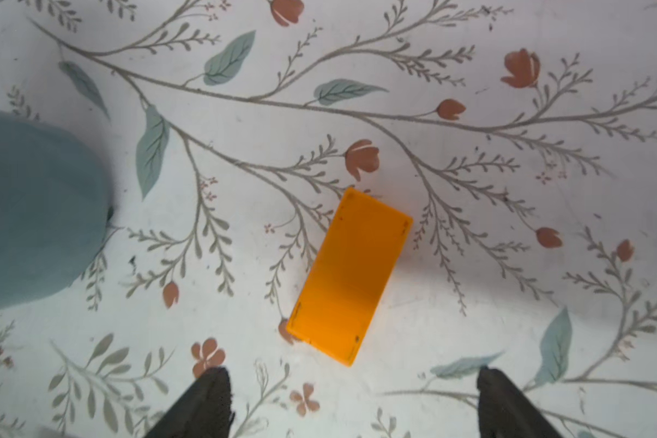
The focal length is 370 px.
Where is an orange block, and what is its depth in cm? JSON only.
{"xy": [337, 303], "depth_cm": 13.9}
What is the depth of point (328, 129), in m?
0.160
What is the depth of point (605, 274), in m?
0.141
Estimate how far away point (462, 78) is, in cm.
15.4
